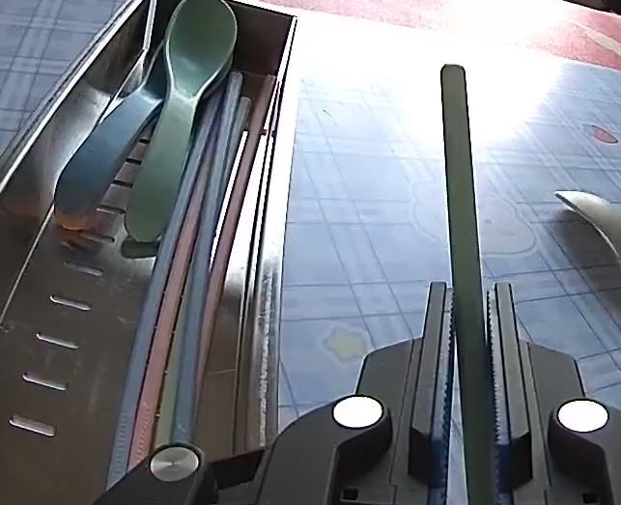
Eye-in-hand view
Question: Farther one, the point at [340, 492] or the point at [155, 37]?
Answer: the point at [155, 37]

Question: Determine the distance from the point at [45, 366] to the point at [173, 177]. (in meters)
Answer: about 0.088 m

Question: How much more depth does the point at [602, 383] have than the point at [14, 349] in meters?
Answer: about 0.045 m

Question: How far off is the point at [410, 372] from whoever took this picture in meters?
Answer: about 0.098 m

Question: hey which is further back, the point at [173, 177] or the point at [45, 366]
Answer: the point at [173, 177]

